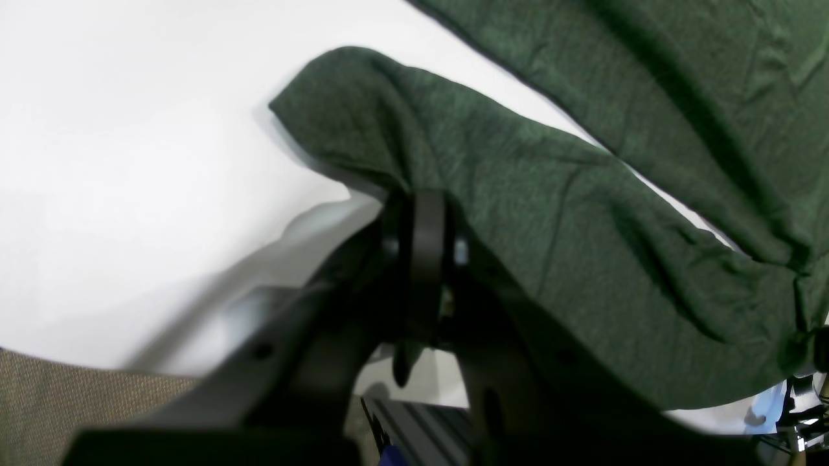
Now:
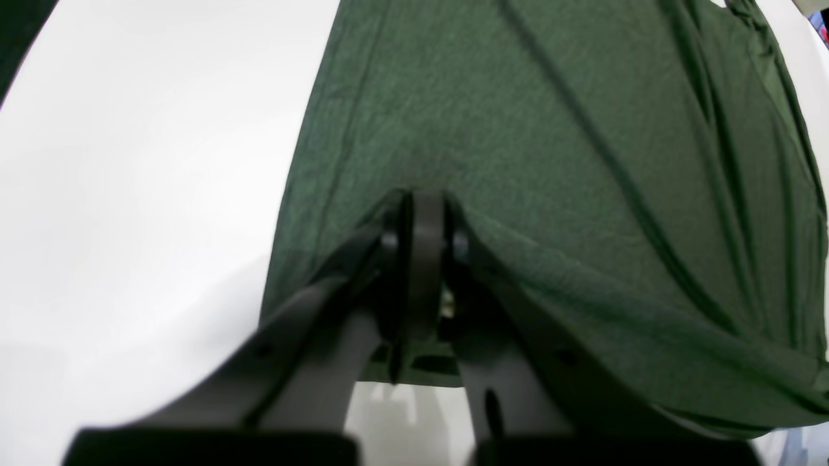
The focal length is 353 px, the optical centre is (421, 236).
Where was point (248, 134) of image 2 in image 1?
out of view
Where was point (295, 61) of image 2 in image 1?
out of view
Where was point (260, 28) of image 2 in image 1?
out of view
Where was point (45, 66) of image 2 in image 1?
out of view
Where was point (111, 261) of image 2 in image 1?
out of view
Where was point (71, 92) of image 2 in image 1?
out of view
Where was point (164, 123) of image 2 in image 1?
out of view
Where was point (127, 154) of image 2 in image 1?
out of view
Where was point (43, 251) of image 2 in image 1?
out of view
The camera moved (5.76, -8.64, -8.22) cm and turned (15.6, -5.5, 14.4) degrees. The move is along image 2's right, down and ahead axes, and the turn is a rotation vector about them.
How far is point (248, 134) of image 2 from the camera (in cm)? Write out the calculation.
Same point in image 1: out of view, so can't triangulate
Depth by eye ~ 19.6 cm
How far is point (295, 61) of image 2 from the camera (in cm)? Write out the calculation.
Same point in image 1: out of view, so can't triangulate
Depth by eye ~ 21.1 cm
